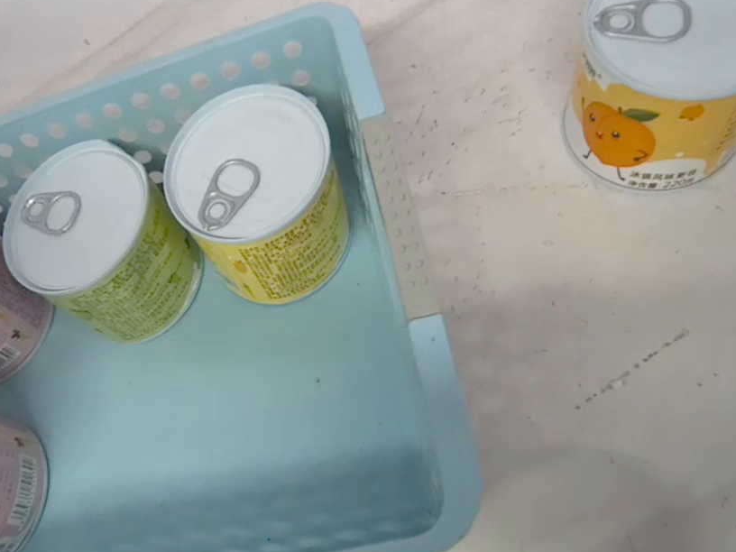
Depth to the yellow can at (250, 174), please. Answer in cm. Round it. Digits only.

26

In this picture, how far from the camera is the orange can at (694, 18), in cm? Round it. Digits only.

26

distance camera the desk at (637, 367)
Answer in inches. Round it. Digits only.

11

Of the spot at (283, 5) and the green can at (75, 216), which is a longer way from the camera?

spot at (283, 5)

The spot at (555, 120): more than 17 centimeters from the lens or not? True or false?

True

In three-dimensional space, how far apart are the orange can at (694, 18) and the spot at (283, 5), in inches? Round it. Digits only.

9

